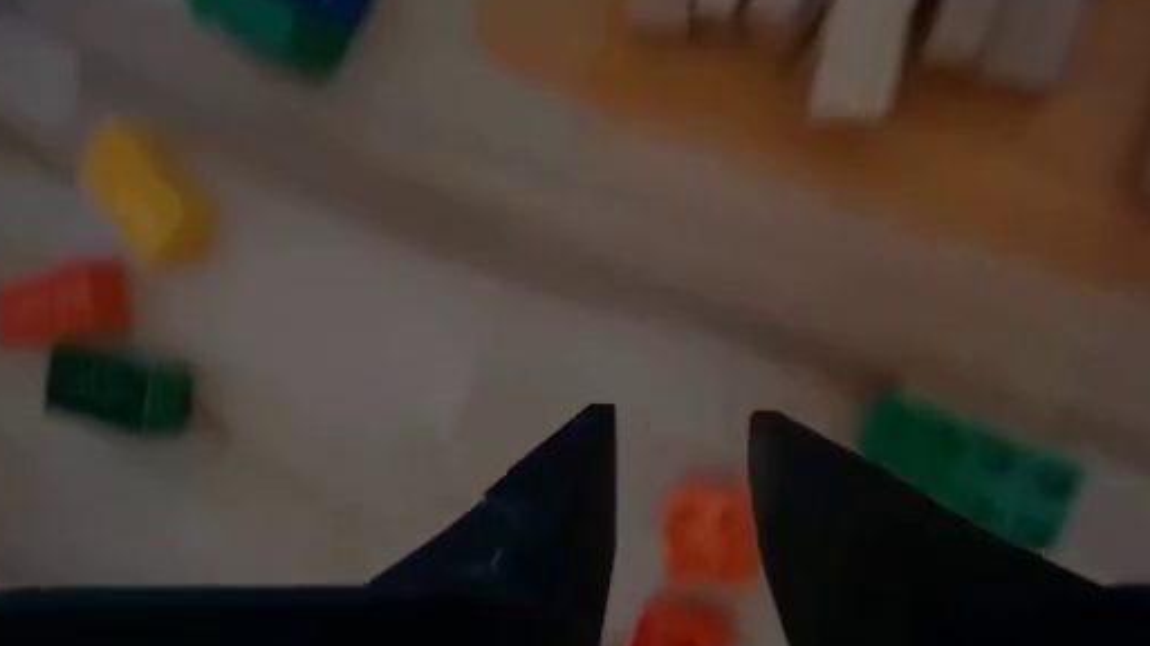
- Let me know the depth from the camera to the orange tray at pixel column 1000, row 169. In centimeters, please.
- 24 centimeters
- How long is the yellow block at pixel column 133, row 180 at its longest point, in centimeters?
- 7 centimeters
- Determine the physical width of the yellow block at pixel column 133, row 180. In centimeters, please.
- 4 centimeters
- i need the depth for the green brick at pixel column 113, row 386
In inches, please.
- 13 inches
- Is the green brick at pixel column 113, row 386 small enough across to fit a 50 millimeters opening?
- Yes
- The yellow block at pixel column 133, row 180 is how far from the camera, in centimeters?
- 33 centimeters
